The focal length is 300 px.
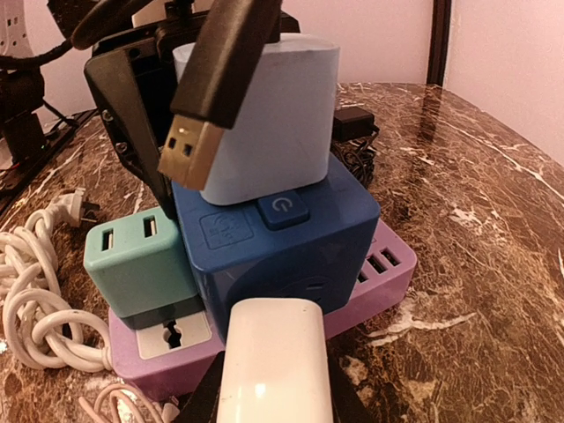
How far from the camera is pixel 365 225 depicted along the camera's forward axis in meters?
0.092

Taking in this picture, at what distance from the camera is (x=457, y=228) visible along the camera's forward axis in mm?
207

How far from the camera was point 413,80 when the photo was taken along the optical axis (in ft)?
1.964

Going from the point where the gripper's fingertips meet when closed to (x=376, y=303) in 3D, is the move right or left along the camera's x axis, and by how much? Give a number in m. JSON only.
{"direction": "right", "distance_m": 0.054}

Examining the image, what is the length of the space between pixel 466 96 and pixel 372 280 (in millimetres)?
539

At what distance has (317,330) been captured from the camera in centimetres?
7.3

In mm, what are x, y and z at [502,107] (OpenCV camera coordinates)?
(393, -180, 393)

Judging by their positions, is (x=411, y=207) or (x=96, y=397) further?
(x=411, y=207)

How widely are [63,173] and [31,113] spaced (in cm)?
13.7

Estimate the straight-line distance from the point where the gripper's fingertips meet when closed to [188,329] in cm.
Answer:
5.2

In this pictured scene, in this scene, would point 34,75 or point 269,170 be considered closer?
point 269,170

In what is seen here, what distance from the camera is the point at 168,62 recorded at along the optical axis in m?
0.136

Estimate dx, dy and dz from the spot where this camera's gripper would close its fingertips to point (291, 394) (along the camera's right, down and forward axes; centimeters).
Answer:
(0.3, -1.3, -3.6)

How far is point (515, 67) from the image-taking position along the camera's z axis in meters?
0.340

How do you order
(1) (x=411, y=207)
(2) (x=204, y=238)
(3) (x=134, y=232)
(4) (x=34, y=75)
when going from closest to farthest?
(2) (x=204, y=238)
(3) (x=134, y=232)
(1) (x=411, y=207)
(4) (x=34, y=75)

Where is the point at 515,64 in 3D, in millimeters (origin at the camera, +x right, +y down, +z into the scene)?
(390, -238, 339)

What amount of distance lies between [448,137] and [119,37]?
369mm

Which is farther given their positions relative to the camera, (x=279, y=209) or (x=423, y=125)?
(x=423, y=125)

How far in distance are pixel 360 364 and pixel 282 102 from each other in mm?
128

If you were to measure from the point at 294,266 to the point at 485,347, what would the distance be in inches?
5.23

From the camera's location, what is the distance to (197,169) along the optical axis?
6.0 cm

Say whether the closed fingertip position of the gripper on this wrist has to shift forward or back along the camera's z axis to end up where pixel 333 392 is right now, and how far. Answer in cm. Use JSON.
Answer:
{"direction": "back", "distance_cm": 1.9}

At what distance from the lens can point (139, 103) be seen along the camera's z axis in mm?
113

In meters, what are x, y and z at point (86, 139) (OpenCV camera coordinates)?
(-0.305, -0.118, 0.419)

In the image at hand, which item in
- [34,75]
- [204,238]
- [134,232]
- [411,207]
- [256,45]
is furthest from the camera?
[34,75]

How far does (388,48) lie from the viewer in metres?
0.547

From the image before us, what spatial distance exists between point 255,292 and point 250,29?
7.4 centimetres
